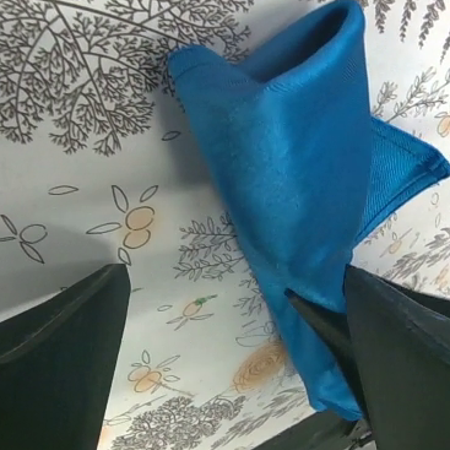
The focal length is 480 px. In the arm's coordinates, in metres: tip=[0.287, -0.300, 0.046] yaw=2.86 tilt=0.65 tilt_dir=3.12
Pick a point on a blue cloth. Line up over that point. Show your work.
Blue cloth: pixel (310, 172)
Going straight down, the gripper lands at: (191, 231)
Offset right in the picture: about 0.024 m
Offset up in the picture: about 0.032 m
Picture right, in the arm's axes = (cos(yaw), sin(yaw)) = (cos(2.86), sin(2.86)) = (-0.961, 0.278)
Picture up, in the arm's axes = (-sin(yaw), cos(yaw)) = (-0.278, -0.961)
Move = offset right * picture right + offset up * picture up = 0.024 * (-0.961, 0.278) + 0.032 * (-0.278, -0.961) = (-0.032, -0.024) m
New position = tip + move = (0.287, -0.300) + (-0.032, -0.024) = (0.255, -0.324) m
Length of the move = sqrt((-0.032)^2 + (-0.024)^2) = 0.040 m
Lined up before moving (within 0.02 m)? 0.040 >= 0.02, so no
